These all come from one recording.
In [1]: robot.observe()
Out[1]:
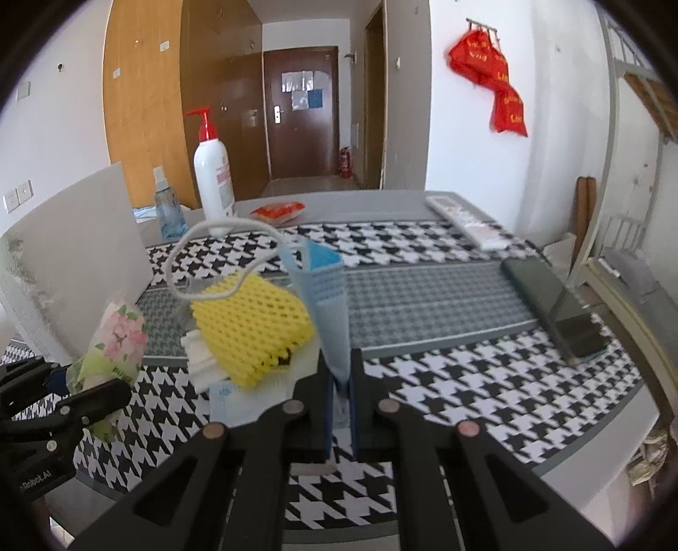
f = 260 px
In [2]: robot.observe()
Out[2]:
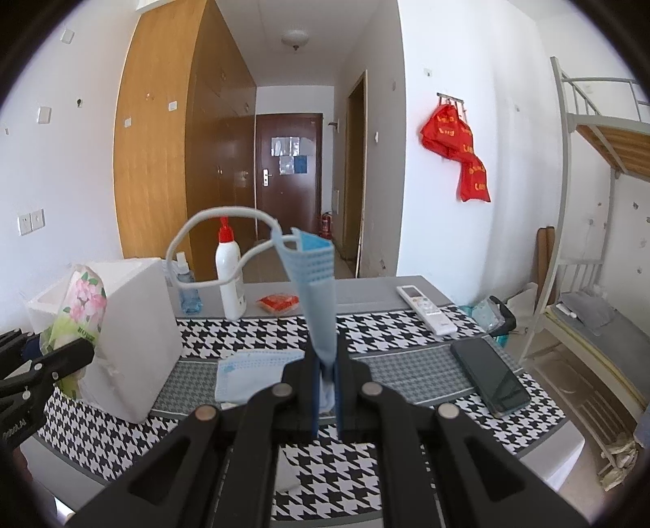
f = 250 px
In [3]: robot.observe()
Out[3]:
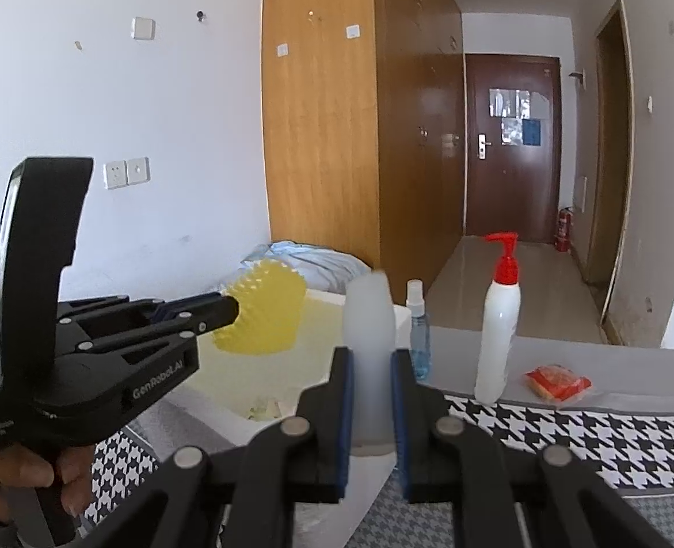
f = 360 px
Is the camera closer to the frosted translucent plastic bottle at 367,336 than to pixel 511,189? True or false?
True.
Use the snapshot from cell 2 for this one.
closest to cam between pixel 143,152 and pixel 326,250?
pixel 326,250
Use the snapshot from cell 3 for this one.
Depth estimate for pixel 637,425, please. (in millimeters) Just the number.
270
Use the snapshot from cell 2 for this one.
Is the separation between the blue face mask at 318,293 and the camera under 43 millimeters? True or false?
False.
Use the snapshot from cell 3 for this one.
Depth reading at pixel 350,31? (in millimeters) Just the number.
1225
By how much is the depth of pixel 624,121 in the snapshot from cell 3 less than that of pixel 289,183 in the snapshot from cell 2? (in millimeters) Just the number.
1936
